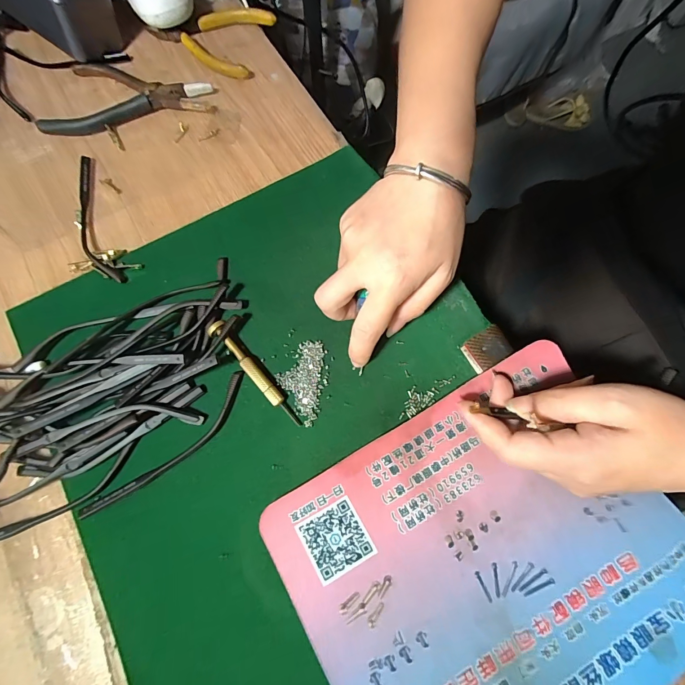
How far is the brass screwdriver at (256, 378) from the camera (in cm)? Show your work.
Edges: (211, 323), (302, 424)
Real size parallel to the image plane ≈ 9.7 cm
Size in pixels = √((302 − 211)² + (424 − 323)²) = 136 px
Focal length ≈ 350 px
Distance from the camera = focal length × real size / size in pixels = 350 × 9.7 / 136 = 25.0 cm
